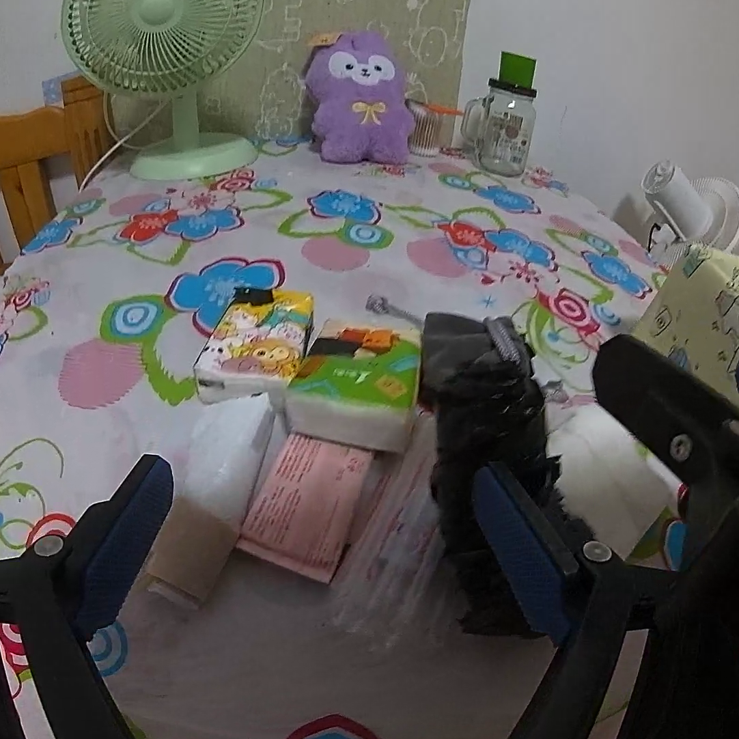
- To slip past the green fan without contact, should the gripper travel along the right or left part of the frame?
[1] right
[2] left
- 1
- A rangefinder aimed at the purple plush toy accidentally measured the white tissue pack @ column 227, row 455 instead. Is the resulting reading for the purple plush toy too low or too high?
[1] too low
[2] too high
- 1
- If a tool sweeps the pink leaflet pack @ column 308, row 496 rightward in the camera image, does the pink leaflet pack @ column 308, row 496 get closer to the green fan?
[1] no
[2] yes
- 1
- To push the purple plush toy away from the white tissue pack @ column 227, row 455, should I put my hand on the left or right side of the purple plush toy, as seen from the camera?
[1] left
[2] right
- 1
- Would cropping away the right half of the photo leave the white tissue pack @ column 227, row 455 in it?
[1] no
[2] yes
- 2
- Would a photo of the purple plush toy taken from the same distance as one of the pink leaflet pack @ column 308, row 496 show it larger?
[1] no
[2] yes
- 2
